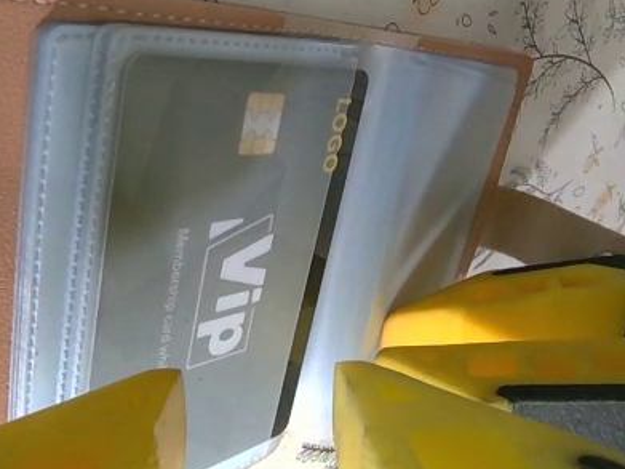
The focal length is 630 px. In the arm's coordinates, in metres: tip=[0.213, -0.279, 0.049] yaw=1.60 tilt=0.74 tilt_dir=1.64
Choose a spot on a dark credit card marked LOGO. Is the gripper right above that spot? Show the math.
Dark credit card marked LOGO: at (234, 274)
Where the gripper would land: (171, 324)
Offset right in the picture ≈ 0.014 m
Offset up in the picture ≈ 0.005 m
Picture right, in the arm's axes = (cos(yaw), sin(yaw)) = (cos(1.60), sin(1.60)) = (-0.029, 1.000)
Picture up, in the arm's axes = (-sin(yaw), cos(yaw)) = (-1.000, -0.029)
Move = offset right × picture right + offset up × picture up = 0.014 × (-0.029, 1.000) + 0.005 × (-1.000, -0.029) = (-0.005, 0.014) m
New position = tip + move = (0.213, -0.279) + (-0.005, 0.014) = (0.208, -0.265) m
Length of the move = √((-0.005)² + 0.014²) = 0.015 m
Lined up (within 0.02 m)? 0.015 < 0.02, so yes
